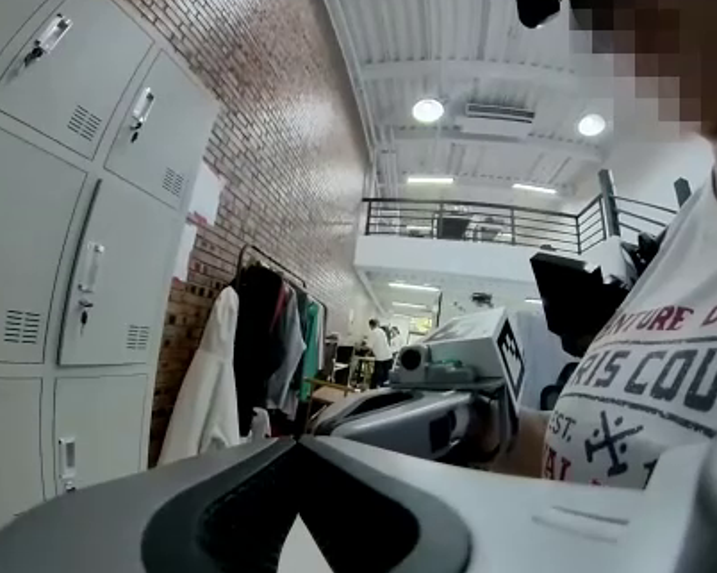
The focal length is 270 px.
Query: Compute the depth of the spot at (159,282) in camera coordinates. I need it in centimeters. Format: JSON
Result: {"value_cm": 60.0}
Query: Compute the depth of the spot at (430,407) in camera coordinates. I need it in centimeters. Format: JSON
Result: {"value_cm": 14.3}
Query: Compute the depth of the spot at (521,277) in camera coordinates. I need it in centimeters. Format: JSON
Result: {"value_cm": 423.4}
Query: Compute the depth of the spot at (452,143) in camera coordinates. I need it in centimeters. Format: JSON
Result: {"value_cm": 517.6}
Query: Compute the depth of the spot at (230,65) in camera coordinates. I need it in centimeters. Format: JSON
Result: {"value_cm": 131.8}
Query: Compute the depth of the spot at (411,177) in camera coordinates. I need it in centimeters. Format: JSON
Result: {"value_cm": 584.8}
